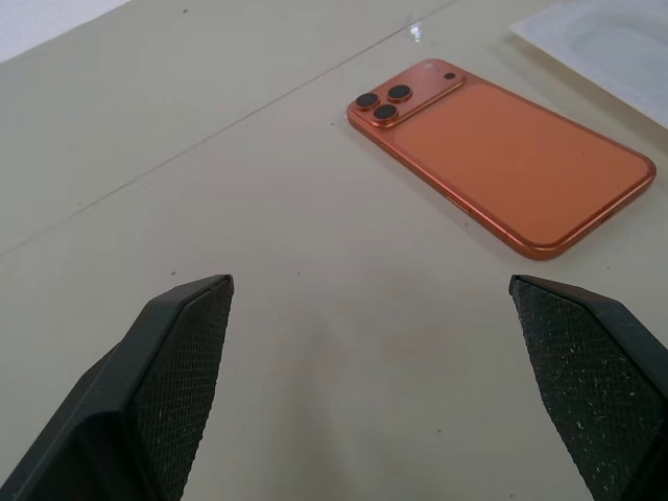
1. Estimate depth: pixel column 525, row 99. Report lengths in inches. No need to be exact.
9 in.
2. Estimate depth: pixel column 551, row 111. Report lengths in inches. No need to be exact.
9 in.
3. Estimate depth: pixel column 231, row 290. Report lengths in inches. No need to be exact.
4 in.
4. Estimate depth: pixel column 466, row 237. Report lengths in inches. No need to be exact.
7 in.
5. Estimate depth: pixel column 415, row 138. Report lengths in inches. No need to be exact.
9 in.
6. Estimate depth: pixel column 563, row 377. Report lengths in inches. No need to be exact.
3 in.
